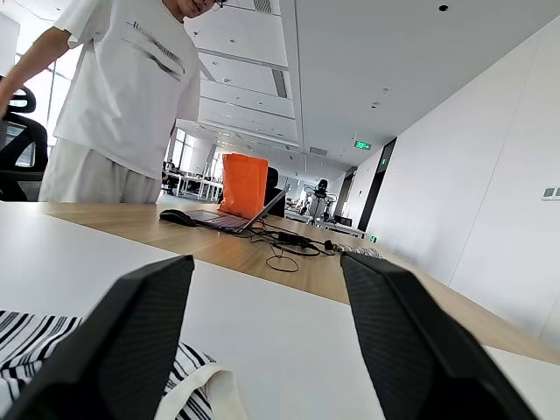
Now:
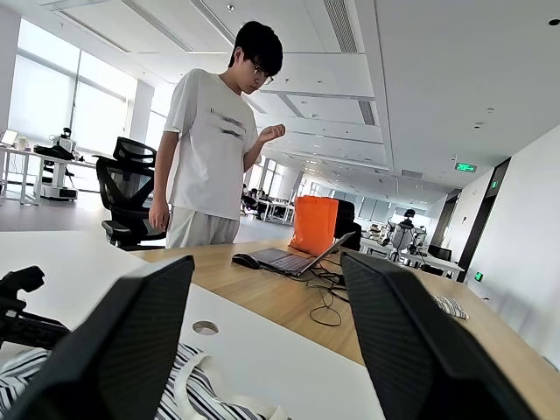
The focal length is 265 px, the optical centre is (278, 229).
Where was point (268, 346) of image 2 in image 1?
[238, 290]
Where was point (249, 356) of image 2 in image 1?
[222, 301]
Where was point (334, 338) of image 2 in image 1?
[298, 280]
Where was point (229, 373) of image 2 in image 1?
[206, 319]
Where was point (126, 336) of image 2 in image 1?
on the gripper
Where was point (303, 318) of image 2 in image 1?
[261, 266]
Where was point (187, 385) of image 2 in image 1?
hidden
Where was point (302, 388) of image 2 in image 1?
[293, 323]
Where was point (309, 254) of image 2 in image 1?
[241, 217]
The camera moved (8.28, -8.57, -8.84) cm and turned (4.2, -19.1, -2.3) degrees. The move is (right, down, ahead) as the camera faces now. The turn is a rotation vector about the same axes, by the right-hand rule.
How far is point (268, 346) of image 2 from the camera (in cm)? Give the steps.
In image 1: (238, 290)
Lens distortion: small
Without the rotation = (238, 290) rotated by (-4.2, 19.1, 2.3) degrees = (324, 311)
Shift in x = 324 - 268 = 56 px
Pixels from centre = 324 - 278 = 46 px
Depth = (focal length * move right - pixels from centre * move ahead) / shift = (265 * 8.28 - 46 * (-8.84)) / 56 = (2194.2 - (-406.64)) / 56 = 2600.84 / 56 = 46.4 cm
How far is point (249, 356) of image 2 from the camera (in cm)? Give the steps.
In image 1: (222, 301)
Lens distortion: small
Without the rotation = (222, 301) rotated by (-4.2, 19.1, 2.3) degrees = (308, 321)
Shift in x = 308 - 249 = 59 px
Pixels from centre = 308 - 278 = 30 px
Depth = (focal length * move right - pixels from centre * move ahead) / shift = (265 * 8.28 - 30 * (-8.84)) / 59 = (2194.2 - (-265.2)) / 59 = 2459.4 / 59 = 41.7 cm
